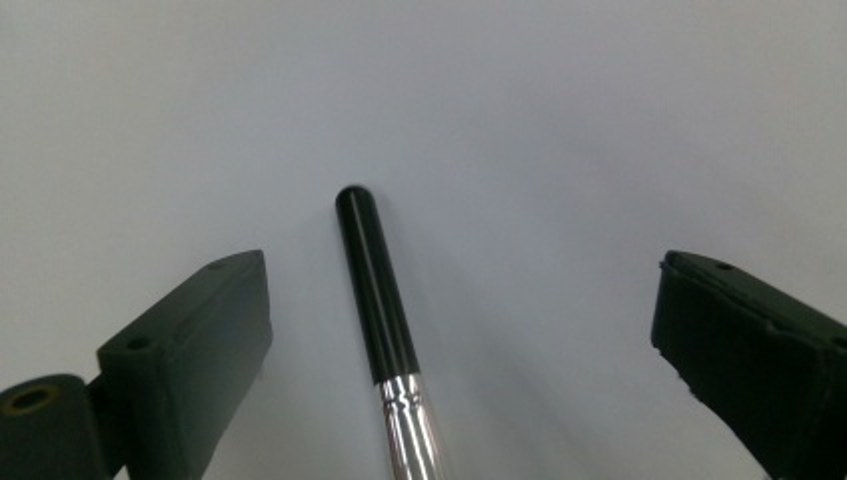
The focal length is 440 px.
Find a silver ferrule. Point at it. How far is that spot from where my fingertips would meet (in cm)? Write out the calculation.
Where the fingertips would meet: pixel (456, 264), depth: about 11.2 cm
Silver ferrule: pixel (412, 439), depth: about 13.6 cm
Forward = object depth - fingertip depth = 13.6 - 11.2 = 2.4 cm
Right of the fingertips: about -1.2 cm
Down from the fingertips: about 5.6 cm
Total distance = sqrt(forward^2 + right^2 + down^2) = sqrt(2.4^2 + (-1.2)^2 + 5.6^2) = 6.2 cm
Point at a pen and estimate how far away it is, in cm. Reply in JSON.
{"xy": [396, 371], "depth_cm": 14.4}
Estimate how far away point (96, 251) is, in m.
0.180
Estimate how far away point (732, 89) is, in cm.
21.3
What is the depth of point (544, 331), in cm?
16.5
